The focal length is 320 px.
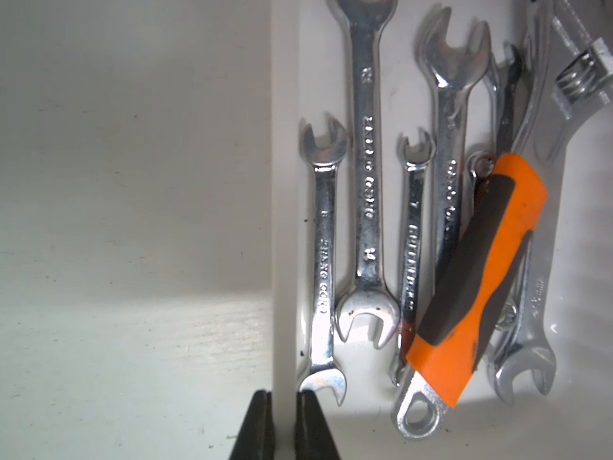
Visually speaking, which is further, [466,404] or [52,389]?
[466,404]

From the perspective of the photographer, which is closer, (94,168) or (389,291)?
(94,168)

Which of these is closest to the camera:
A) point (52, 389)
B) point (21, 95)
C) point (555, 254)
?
point (21, 95)

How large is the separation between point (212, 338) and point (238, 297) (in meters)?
0.022

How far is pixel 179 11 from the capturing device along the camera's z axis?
121mm

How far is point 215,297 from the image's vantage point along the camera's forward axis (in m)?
0.143

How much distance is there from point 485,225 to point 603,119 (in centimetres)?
7.0

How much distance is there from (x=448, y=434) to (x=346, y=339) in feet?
0.255

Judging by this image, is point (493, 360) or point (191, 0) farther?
point (493, 360)

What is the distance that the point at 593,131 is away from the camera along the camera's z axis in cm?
14.9

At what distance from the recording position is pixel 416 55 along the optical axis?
13.6 centimetres

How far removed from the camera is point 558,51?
0.454ft

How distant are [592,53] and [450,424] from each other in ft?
0.567

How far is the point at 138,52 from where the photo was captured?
0.397 feet

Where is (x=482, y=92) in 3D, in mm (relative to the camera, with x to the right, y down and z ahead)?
(77, -57, 142)

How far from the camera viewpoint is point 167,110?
12.6 centimetres

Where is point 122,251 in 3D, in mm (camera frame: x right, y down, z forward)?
(-80, 9, 133)

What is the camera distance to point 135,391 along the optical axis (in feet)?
0.476

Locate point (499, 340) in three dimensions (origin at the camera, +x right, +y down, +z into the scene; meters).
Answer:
(0.096, 0.051, 0.164)

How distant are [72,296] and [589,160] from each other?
239 mm

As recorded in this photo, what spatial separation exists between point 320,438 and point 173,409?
108 mm

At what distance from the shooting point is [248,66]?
127 mm

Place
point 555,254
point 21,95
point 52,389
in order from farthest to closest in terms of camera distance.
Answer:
point 555,254 → point 52,389 → point 21,95
